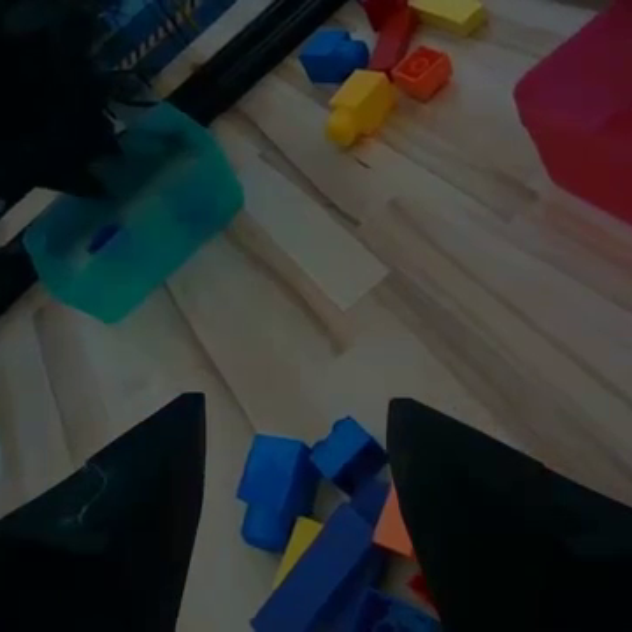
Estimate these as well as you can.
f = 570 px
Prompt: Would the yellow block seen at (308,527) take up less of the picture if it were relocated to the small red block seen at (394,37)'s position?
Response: yes

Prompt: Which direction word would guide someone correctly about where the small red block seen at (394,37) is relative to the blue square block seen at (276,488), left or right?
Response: right

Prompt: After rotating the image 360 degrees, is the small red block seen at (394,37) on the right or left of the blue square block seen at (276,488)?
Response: right

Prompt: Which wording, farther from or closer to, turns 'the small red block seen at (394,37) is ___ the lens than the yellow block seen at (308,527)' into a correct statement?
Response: farther from

